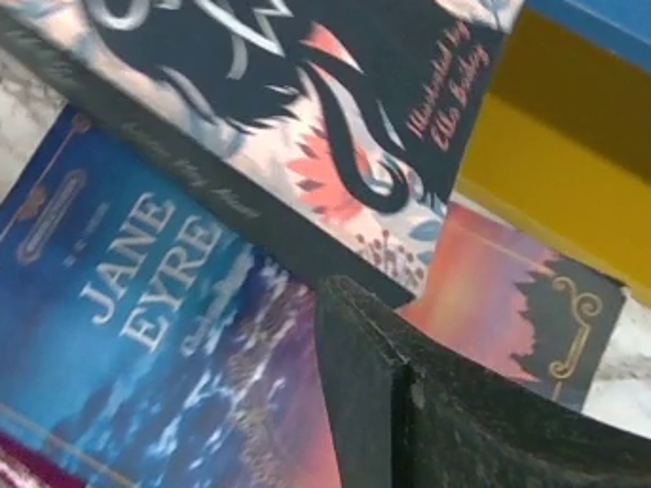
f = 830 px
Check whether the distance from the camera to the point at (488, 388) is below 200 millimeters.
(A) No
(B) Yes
B
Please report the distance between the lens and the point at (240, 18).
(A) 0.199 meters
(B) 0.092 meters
A
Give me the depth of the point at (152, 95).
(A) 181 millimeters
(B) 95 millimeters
A
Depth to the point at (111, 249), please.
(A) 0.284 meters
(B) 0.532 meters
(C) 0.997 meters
A
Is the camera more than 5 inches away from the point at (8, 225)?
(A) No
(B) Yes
B
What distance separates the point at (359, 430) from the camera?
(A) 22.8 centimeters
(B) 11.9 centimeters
B
